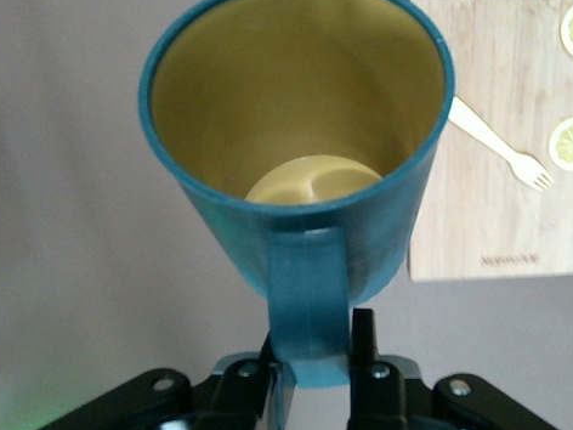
1. Compared with the mug, does the handle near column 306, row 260 need the focus ring turned more toward minimum focus?
yes
2. If a background remover erased everything farther away than the nearer of the handle and the mug, would the handle survive?
yes
